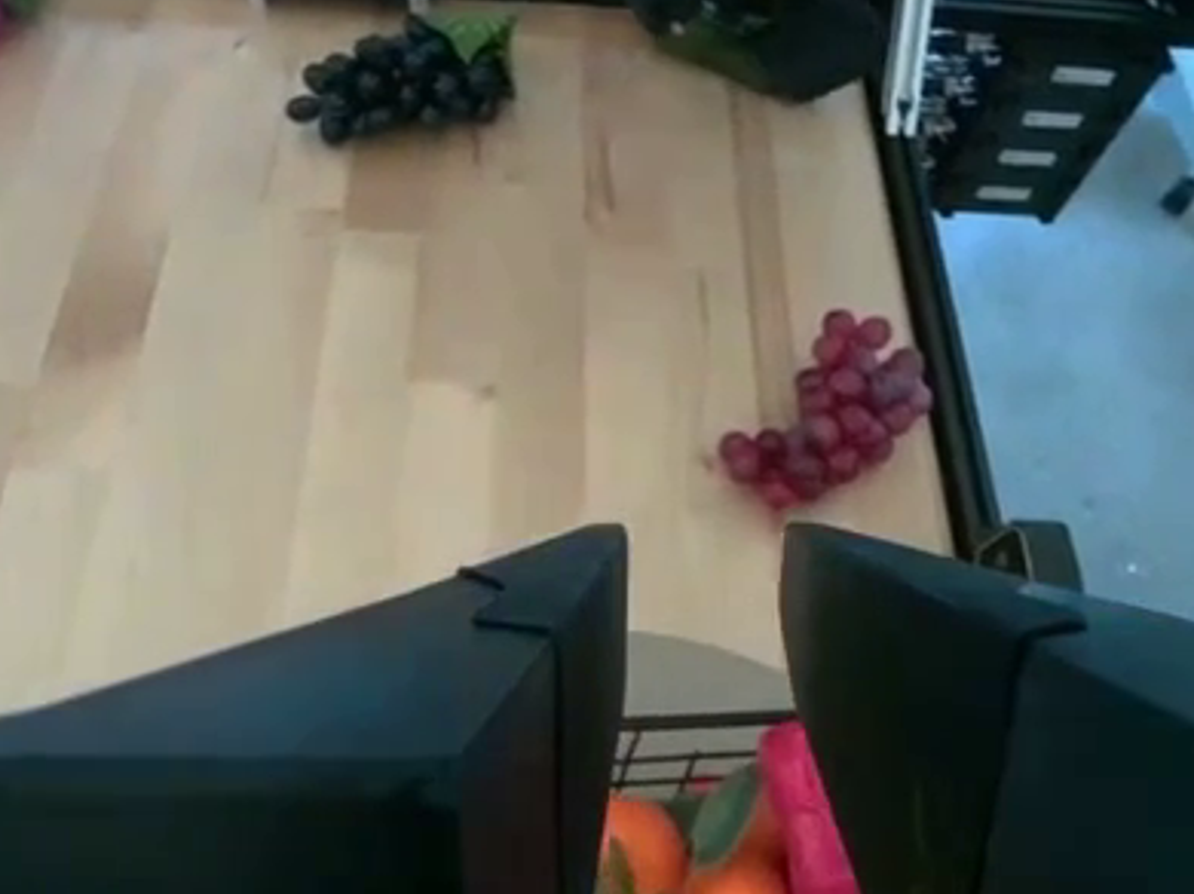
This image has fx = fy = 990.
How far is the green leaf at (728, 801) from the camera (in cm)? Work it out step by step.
True size ≈ 3.3 cm
Endpoints: (708, 864), (740, 768)
Apparent size = sqrt((740 - 708)^2 + (864 - 768)^2) = 101 px
Distance = focal length * true size / apparent size = 990 * 3.3 / 101 = 32.3 cm
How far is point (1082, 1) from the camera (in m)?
0.763
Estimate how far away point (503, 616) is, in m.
0.067
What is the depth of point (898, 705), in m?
0.082
